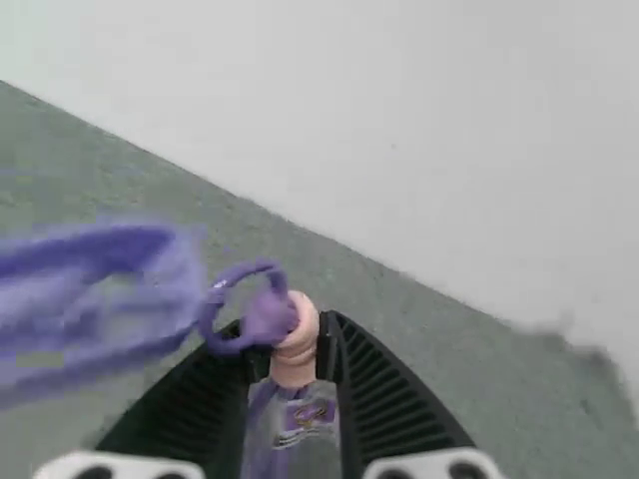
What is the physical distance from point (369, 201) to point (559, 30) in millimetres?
214

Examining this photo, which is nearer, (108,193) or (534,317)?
(108,193)

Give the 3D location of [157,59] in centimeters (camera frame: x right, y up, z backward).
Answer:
(-14.6, 15.3, -38.3)

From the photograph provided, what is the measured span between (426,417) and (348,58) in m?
0.34

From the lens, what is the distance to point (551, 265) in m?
0.50

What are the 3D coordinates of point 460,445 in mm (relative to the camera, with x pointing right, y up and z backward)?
(23, -36, -78)

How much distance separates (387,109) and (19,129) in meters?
0.30

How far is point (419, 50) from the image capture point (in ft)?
1.18

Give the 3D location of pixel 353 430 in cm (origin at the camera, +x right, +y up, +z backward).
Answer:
(0.4, -3.6, -8.5)

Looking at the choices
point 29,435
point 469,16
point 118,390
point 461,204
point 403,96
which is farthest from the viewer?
point 461,204

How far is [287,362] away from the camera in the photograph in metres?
0.12

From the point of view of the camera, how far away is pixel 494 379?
42.7 cm

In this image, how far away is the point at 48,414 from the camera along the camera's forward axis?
0.783ft

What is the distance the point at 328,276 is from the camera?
41.6 centimetres

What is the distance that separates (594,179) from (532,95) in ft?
0.37

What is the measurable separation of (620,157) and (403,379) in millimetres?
408

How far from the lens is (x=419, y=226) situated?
0.47 metres

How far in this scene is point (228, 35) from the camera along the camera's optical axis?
0.36 metres

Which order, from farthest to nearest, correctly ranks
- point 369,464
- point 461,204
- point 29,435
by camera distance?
point 461,204
point 29,435
point 369,464

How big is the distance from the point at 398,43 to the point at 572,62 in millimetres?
138

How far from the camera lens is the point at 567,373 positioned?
19.22 inches

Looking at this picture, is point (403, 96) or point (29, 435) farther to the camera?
point (403, 96)

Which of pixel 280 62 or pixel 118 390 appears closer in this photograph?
pixel 118 390
